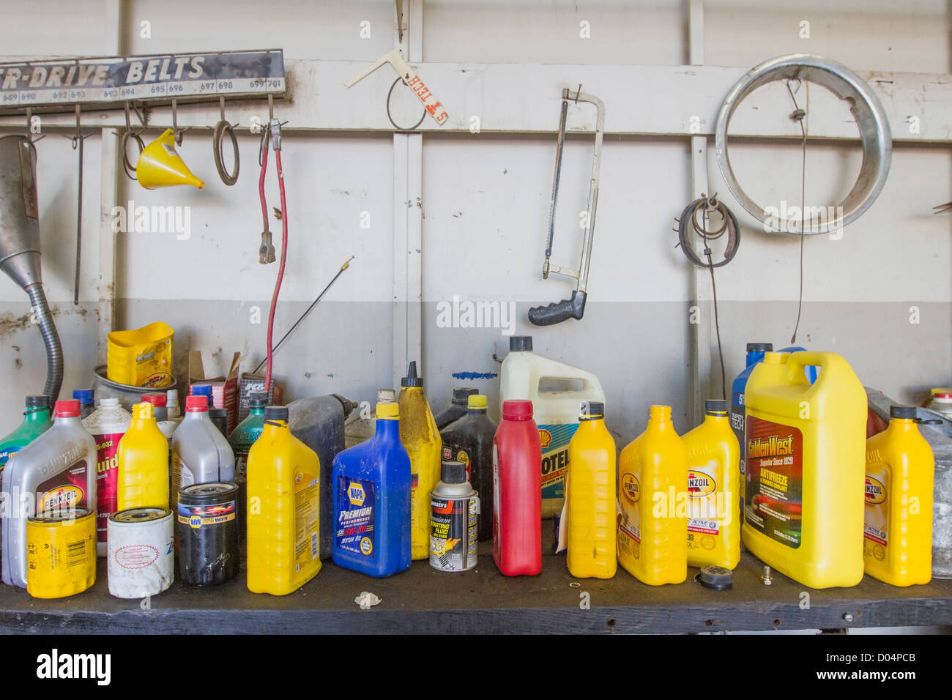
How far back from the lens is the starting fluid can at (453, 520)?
30.9 in

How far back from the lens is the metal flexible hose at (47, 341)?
40.0 in

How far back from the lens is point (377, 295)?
44.9 in

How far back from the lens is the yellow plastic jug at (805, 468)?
29.4 in

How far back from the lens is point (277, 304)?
44.5 in

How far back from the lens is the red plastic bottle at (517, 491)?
30.2 in

